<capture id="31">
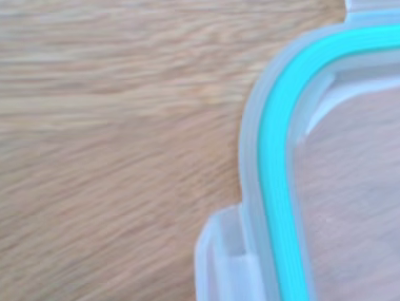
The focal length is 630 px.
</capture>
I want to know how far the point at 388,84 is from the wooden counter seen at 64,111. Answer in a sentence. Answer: I get 9.1 centimetres.
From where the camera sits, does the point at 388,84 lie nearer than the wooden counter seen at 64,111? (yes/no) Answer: No
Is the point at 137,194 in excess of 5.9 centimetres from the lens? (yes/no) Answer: Yes
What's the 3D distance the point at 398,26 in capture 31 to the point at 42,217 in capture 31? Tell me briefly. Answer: Roughly 10.9 centimetres in a straight line.
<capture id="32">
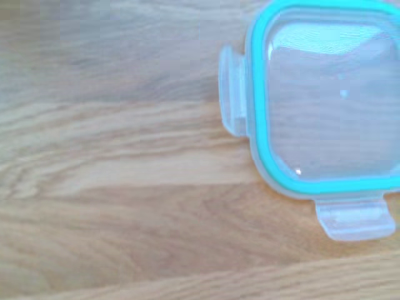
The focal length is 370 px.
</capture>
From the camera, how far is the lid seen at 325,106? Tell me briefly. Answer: Maybe 25.3 centimetres.
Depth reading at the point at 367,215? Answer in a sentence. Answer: I'd estimate 25.2 centimetres.
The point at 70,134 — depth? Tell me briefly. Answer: Roughly 21.7 centimetres from the viewpoint.
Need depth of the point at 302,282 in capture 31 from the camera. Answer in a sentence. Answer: I'd estimate 15.5 centimetres.
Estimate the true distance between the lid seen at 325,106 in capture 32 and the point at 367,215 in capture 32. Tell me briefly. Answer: Roughly 7.8 centimetres in a straight line.
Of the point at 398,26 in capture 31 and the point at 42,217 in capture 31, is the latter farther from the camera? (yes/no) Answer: No
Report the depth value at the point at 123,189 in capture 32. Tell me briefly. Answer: Close to 22.0 centimetres.
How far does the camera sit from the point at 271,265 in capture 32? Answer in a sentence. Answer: It's 23.5 centimetres away.
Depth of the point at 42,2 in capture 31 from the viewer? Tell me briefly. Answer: Estimated at 14.2 centimetres.
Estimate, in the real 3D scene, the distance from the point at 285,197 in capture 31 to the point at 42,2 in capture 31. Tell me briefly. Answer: Roughly 7.2 centimetres.
